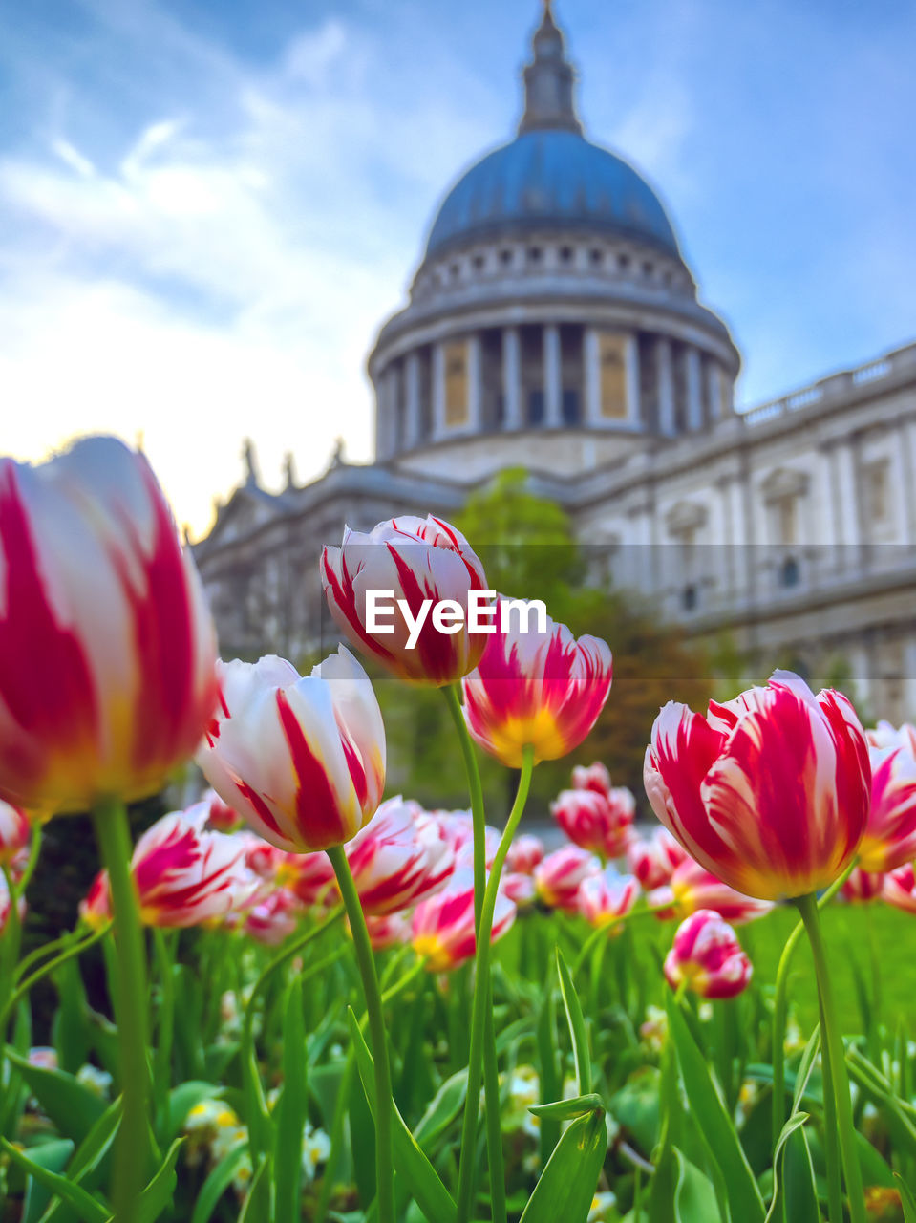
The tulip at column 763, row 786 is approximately 6.3 centimeters in width.
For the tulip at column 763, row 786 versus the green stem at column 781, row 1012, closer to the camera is the tulip.
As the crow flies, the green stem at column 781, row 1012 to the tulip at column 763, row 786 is 14.1 centimeters.
